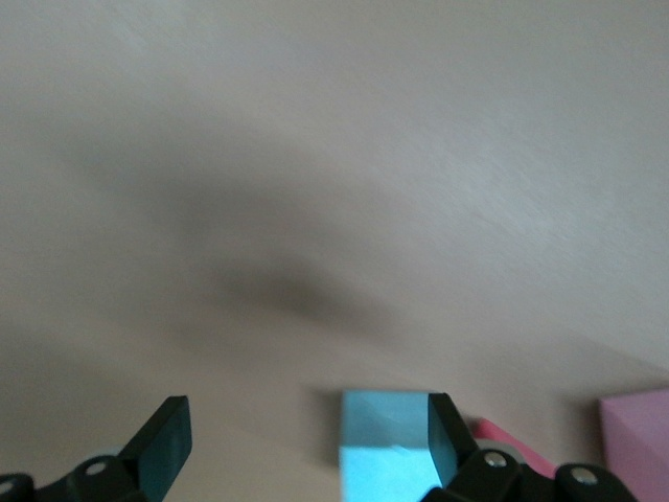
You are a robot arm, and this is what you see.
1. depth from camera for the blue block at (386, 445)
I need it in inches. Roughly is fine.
8 inches
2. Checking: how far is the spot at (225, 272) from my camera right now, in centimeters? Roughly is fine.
25 centimeters
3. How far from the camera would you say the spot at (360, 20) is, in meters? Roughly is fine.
0.22 meters
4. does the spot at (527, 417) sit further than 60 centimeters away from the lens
nope
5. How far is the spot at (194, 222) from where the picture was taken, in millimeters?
244 millimeters
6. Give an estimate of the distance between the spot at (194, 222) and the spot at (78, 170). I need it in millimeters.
78 millimeters
